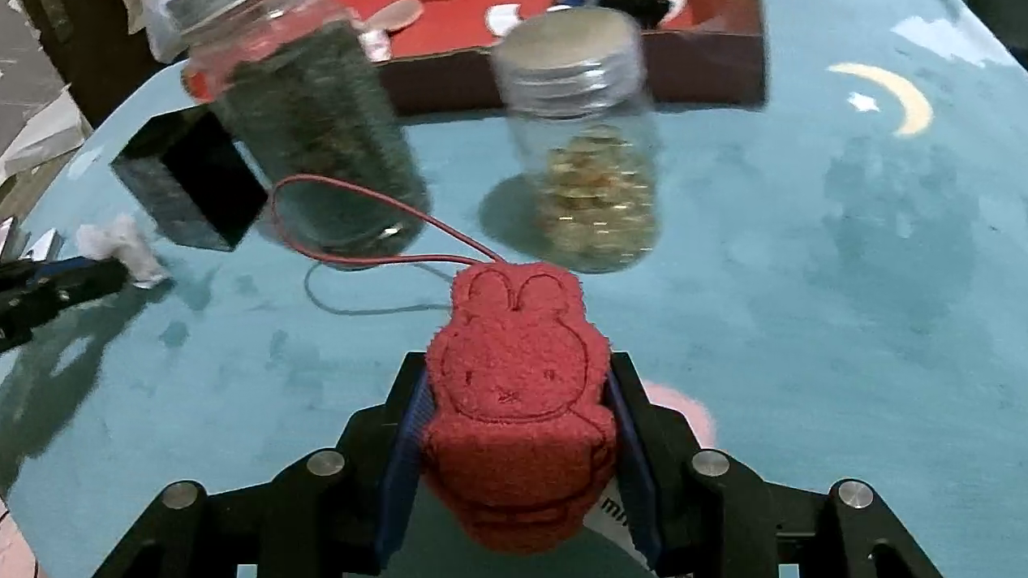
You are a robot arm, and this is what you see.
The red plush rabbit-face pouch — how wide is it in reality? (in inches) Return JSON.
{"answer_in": 1.4}
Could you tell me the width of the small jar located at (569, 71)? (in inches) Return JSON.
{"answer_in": 1.5}
